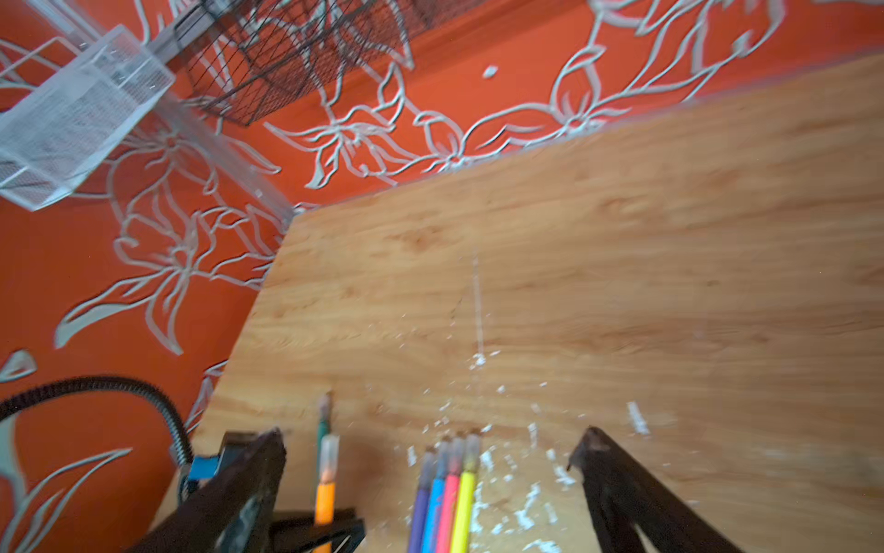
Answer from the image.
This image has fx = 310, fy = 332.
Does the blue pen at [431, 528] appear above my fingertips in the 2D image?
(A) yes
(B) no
B

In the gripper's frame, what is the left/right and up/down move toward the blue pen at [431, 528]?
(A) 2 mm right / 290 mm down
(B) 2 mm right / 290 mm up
A

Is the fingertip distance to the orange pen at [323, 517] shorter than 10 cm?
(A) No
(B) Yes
A

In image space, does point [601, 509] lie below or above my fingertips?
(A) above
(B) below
B

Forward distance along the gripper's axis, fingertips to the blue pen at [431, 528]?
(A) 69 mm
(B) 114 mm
B

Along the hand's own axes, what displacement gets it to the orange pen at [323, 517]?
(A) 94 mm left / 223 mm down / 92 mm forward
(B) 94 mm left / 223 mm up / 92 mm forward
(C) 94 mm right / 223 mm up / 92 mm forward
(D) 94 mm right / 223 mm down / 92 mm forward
A

